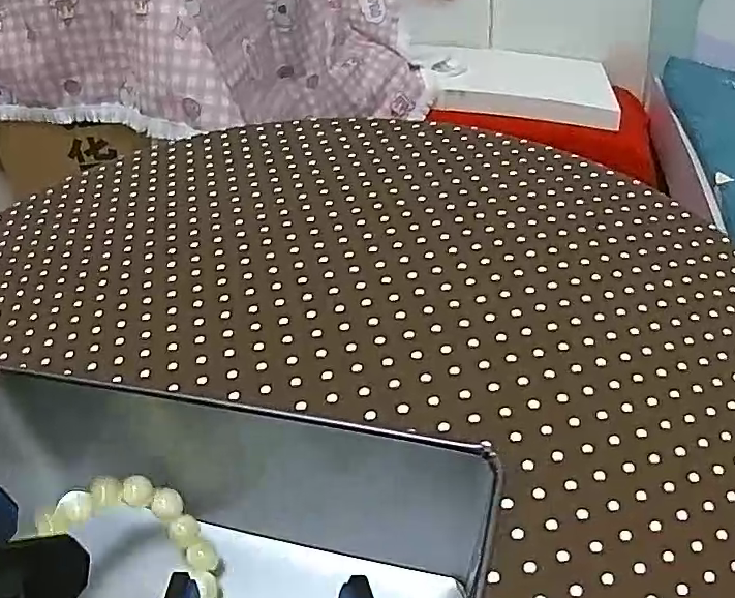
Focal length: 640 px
depth reading for the spot at pixel (284, 184) - 35.2 cm
Euclidean the spot at pixel (200, 344)–the spot at pixel (540, 362) - 13.8 cm
the spot at pixel (716, 72) vs the spot at pixel (88, 210) closest - The spot at pixel (88, 210)
distance camera to the spot at pixel (304, 351) - 25.2 cm
depth reading for the spot at pixel (349, 216) - 32.4 cm
the spot at pixel (200, 344) distance from viewpoint - 25.9 cm
estimated depth of the spot at pixel (540, 362) - 24.3 cm
real distance the spot at pixel (284, 184) to the spot at pixel (88, 210) - 11.7 cm
